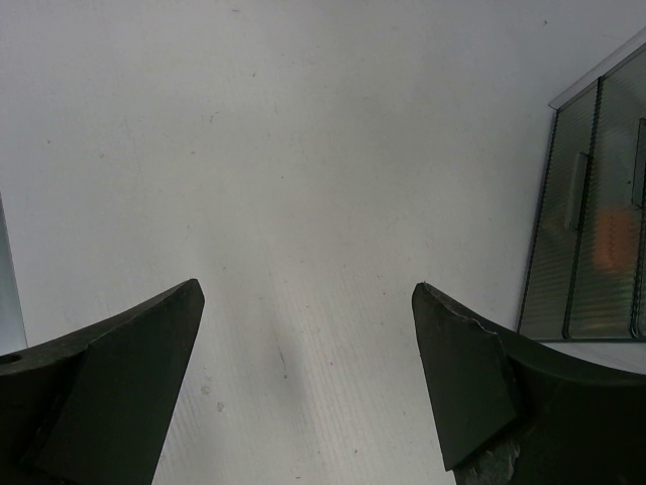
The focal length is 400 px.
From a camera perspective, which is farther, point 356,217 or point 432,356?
point 356,217

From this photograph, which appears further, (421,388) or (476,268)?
(476,268)

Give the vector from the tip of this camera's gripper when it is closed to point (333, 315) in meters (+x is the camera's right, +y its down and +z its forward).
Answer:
(0.014, 0.034, 0.150)

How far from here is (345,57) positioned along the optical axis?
1.185 ft

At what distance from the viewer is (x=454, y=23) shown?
0.398m

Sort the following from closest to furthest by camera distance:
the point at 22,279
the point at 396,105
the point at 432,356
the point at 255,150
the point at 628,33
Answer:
the point at 432,356
the point at 22,279
the point at 255,150
the point at 396,105
the point at 628,33

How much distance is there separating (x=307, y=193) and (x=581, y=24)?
38.2cm

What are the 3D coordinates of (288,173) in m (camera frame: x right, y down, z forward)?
(-0.029, -0.061, 0.321)

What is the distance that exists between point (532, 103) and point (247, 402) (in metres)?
0.383

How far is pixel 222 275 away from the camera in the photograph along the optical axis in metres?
0.291

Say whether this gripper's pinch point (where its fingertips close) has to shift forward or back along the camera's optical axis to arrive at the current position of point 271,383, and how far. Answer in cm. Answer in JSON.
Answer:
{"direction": "forward", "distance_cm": 12.9}

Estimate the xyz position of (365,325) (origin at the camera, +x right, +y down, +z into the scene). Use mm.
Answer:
(33, 59, 303)

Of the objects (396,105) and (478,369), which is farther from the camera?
(396,105)

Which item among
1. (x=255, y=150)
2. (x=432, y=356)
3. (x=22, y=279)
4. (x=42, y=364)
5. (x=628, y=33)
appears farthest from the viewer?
(x=628, y=33)

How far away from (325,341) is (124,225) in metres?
0.169

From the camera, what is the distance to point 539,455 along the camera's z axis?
66mm

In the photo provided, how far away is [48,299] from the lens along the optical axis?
26.3 cm

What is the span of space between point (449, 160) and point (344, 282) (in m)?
0.152

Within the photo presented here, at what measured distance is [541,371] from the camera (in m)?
0.069

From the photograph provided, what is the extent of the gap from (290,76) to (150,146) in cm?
13.3

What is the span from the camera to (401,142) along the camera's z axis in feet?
1.149

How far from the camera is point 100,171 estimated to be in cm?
29.1

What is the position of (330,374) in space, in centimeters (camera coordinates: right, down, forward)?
(0.5, 9.2, 28.9)

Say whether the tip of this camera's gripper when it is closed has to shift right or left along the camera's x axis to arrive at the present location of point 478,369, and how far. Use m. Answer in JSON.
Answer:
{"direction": "right", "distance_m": 0.041}

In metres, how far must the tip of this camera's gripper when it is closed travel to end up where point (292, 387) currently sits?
0.156

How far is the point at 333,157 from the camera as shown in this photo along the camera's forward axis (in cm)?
33.3

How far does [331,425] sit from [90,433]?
22.5 cm
